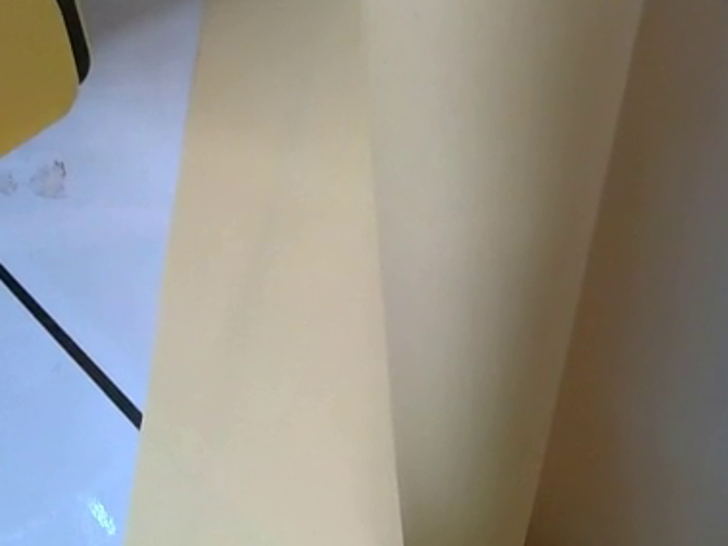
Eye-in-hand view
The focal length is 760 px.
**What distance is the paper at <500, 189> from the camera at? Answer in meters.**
About 0.054 m from the camera.

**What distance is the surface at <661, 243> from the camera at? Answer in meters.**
About 0.074 m from the camera.

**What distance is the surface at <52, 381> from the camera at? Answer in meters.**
About 0.172 m from the camera.

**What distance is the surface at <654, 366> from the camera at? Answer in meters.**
About 0.075 m from the camera.

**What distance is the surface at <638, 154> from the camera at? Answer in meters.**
About 0.075 m from the camera.

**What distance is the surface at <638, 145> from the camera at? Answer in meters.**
About 0.075 m from the camera.

